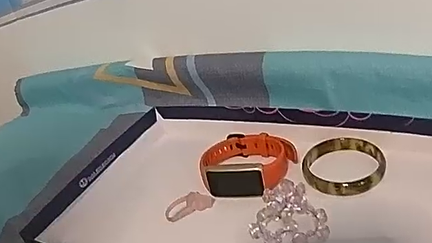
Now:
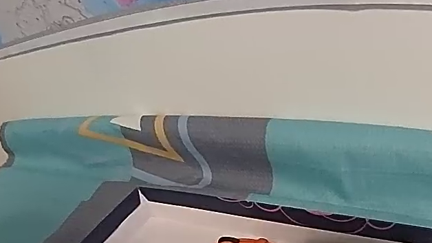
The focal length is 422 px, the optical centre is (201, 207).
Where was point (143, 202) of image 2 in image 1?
[159, 119]
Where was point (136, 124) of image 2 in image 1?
[149, 65]
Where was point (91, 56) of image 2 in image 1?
[108, 8]
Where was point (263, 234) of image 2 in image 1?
[263, 129]
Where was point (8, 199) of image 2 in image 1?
[28, 138]
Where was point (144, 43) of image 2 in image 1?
out of view
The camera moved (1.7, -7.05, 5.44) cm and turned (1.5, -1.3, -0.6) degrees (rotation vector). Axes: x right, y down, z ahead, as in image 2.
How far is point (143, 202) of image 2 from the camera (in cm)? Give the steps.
Same point in image 1: (159, 119)
Lens distortion: small
Without the rotation = (159, 119) rotated by (-1.5, 1.3, 0.6) degrees = (170, 130)
Shift in y = 130 - 202 = -72 px
Pixels from centre = 130 - 207 = -77 px
Depth = (focal length * move down - pixels from centre * move ahead) / shift = (422 * (-7.05) - (-77) * 5.44) / (-72) = (-2975.1 - (-418.88)) / (-72) = -2556.22 / (-72) = 35.5 cm
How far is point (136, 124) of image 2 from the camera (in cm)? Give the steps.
Same point in image 1: (149, 65)
Lens distortion: too large to triangulate
Depth ~ 42.8 cm
